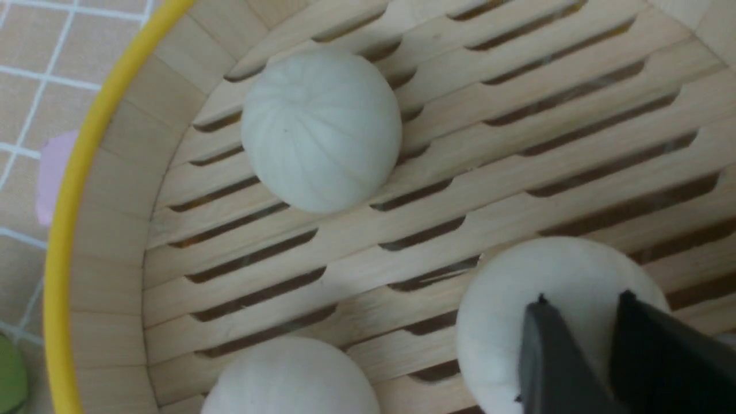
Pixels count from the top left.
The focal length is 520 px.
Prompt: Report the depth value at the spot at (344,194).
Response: Approx. 15.4 cm

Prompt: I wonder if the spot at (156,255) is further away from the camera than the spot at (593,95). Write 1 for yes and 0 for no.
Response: 1

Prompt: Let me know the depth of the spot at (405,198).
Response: Approx. 17.0 cm

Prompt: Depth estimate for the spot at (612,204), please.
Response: Approx. 15.1 cm

